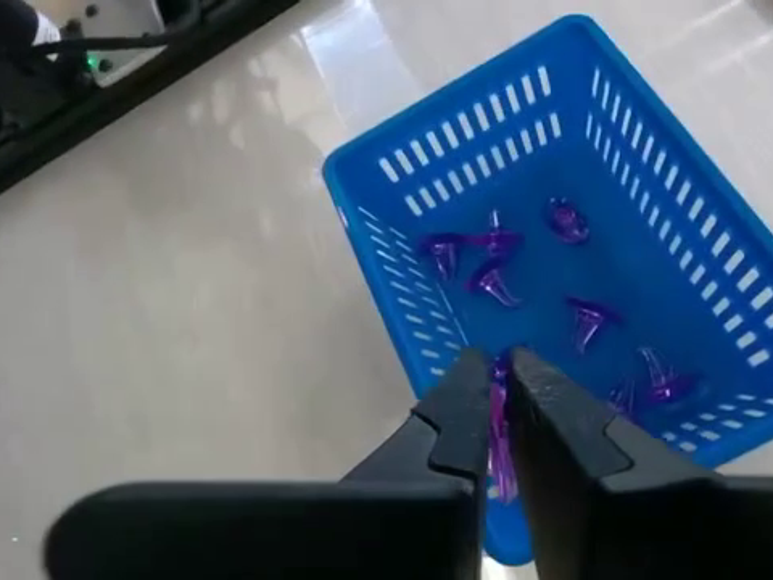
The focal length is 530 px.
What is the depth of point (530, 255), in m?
0.23
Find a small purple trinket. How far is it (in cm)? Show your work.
Location: (566, 219)
Opposite edges: (549, 205), (585, 240)
Size in pixels = √((585 - 549)² + (240 - 205)²) = 50 px
Physical size ≈ 2.2 cm
Distance = focal length × physical size / size in pixels = 530 × 2.2 / 50 = 23.3 cm
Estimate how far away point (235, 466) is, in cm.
23.2
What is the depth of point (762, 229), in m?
0.15
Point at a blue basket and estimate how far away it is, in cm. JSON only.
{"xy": [548, 126], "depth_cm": 22.4}
